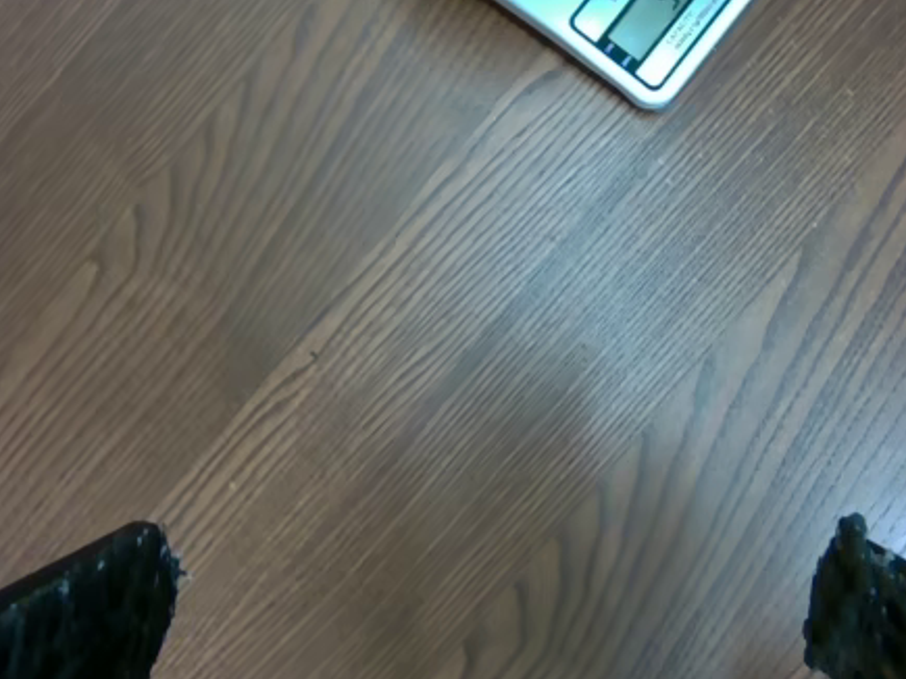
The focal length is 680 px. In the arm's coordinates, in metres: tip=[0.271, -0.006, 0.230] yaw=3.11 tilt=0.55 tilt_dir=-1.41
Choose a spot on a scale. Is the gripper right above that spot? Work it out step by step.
Scale: at (636, 1)
Spot straight below the gripper: (555, 425)
Offset right in the picture ~ 0.040 m
Offset up in the picture ~ 0.207 m
Picture right, in the arm's axes = (cos(yaw), sin(yaw)) = (cos(3.11), sin(3.11)) = (-1.000, 0.032)
Picture up, in the arm's axes = (-sin(yaw), cos(yaw)) = (-0.032, -1.000)
Move = offset right * picture right + offset up * picture up = 0.040 * (-1.000, 0.032) + 0.207 * (-0.032, -1.000) = (-0.047, -0.206) m
Target = tip + move = (0.271, -0.006) + (-0.047, -0.206) = (0.224, -0.212) m
Length of the move = sqrt((-0.047)**2 + (-0.206)**2) = 0.211 m
Lined up (within 0.02 m)? 0.211 >= 0.02, so no
